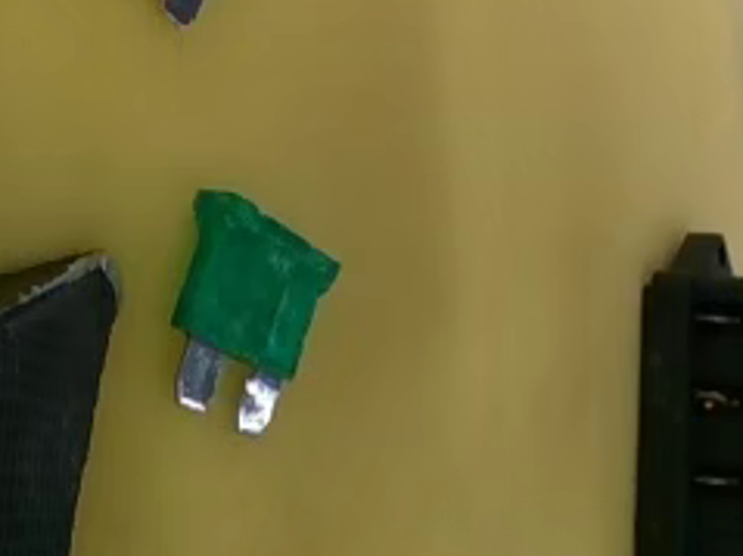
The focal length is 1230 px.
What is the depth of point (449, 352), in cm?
15.3
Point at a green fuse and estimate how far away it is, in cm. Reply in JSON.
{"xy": [253, 284], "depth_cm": 11.2}
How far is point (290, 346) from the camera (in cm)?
11.7
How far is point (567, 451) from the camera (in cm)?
19.1
